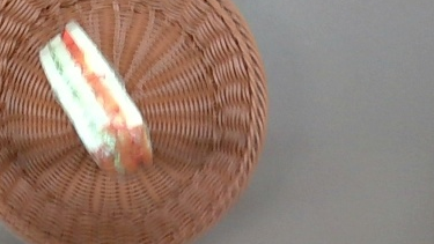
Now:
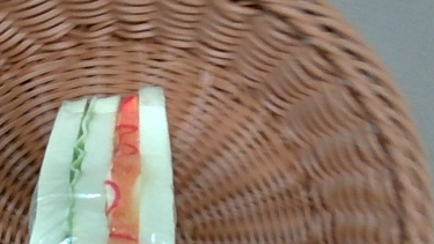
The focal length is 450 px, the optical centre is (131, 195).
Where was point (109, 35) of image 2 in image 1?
[59, 7]
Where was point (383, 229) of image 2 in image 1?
[228, 43]
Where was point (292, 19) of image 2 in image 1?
out of view
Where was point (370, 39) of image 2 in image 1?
out of view
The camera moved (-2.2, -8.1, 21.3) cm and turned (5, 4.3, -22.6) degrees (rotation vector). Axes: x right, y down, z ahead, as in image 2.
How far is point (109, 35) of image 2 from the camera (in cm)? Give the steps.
In image 1: (59, 7)
Lens distortion: small
Without the rotation = (59, 7) rotated by (-5, -4.3, 22.6) degrees = (97, 30)
Shift in x = 97 - 109 = -12 px
Pixels from centre = 97 - 131 = -34 px
Depth = (focal length · move right - pixels from centre · move ahead) / shift = (450 · (-2.2) - (-34) · 21.3) / (-12) = (-990 - (-724.2)) / (-12) = -265.8 / (-12) = 22.2 cm
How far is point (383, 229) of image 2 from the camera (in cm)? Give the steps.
In image 1: (228, 43)
Lens distortion: small
Without the rotation = (228, 43) rotated by (-5, -4.3, 22.6) degrees = (234, 127)
Shift in x = 234 - 383 = -149 px
Pixels from centre = 234 - 131 = 103 px
Depth = (focal length · move right - pixels from centre · move ahead) / shift = (450 · (-2.2) - 103 · 21.3) / (-149) = (-990 - 2193.9) / (-149) = -3183.9 / (-149) = 21.4 cm
